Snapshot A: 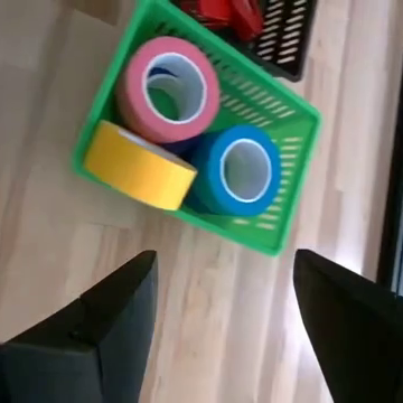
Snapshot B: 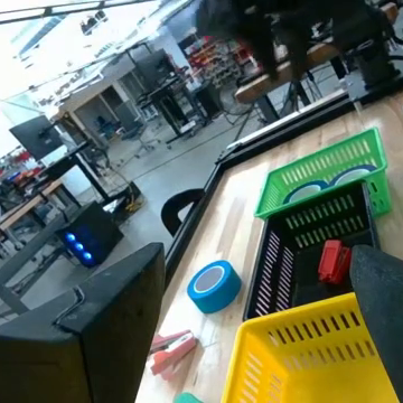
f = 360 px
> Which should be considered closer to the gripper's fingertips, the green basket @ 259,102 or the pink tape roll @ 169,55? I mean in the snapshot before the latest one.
pink tape roll
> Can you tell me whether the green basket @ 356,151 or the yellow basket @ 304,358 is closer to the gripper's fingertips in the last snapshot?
yellow basket
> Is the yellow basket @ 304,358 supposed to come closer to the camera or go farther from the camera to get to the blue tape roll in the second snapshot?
farther
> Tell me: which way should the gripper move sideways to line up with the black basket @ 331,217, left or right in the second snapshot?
right
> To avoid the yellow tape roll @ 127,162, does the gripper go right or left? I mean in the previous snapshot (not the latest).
right
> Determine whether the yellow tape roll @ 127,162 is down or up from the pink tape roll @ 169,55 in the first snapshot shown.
down
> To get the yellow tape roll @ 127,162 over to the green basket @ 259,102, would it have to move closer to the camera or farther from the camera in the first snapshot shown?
farther
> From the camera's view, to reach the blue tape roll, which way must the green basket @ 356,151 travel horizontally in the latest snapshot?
left
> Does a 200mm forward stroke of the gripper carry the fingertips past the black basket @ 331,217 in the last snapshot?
no
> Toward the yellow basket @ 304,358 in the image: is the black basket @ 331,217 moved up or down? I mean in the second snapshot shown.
down
